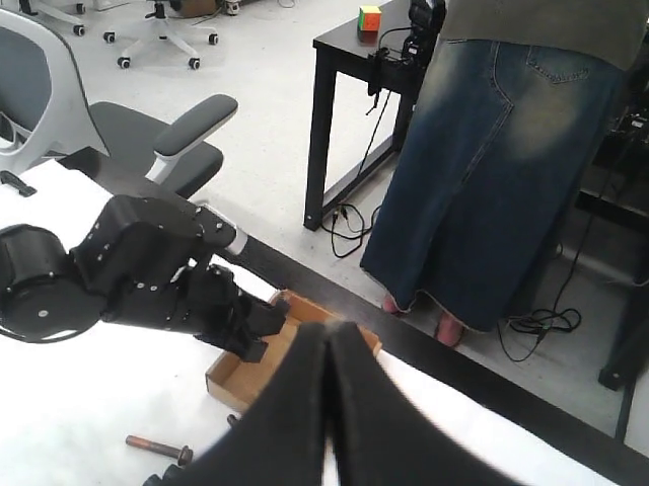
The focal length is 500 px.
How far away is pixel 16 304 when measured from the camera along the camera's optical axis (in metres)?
0.35

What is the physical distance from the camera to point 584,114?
972mm

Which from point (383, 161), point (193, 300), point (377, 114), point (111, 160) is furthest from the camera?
point (377, 114)

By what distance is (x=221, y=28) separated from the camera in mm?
3205

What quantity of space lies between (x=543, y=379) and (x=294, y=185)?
3.778 feet

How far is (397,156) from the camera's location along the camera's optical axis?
89.49 inches

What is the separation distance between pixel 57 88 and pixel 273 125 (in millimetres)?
1508

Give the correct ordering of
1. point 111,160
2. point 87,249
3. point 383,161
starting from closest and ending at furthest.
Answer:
point 87,249, point 111,160, point 383,161

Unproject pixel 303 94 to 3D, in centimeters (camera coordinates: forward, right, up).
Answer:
(265.4, -11.9, 67.1)

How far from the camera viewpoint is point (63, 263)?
1.220ft

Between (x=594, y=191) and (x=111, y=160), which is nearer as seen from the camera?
(x=111, y=160)

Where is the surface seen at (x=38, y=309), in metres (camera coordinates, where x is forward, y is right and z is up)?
(0.358, -0.206, -0.064)

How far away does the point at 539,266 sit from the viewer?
1.28 meters

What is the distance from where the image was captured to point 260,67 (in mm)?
2856

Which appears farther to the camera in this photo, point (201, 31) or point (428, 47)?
point (201, 31)

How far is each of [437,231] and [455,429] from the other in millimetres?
737

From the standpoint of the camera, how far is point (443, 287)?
136.5 cm

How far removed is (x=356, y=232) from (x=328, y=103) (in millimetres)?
559

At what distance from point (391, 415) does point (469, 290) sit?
4.309 ft

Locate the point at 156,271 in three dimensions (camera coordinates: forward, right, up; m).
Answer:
(0.402, -0.136, -0.042)

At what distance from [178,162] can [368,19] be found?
26.97 inches

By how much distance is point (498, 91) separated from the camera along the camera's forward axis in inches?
39.48

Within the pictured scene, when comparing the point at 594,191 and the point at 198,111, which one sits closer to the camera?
the point at 198,111
